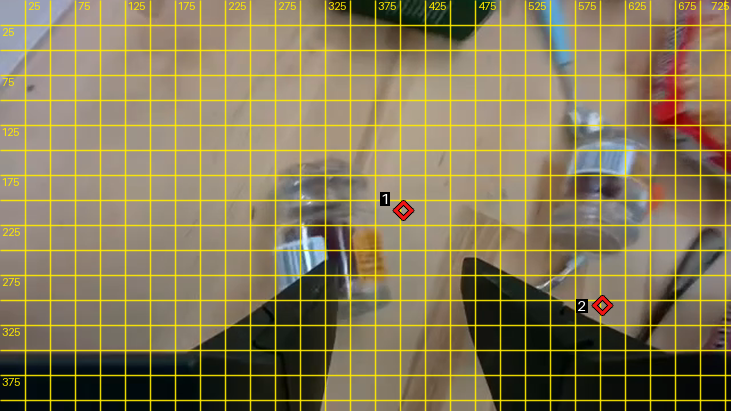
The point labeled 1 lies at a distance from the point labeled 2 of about 12.9 centimetres.
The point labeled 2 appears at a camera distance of 20.6 centimetres.
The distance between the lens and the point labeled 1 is 18.1 centimetres.
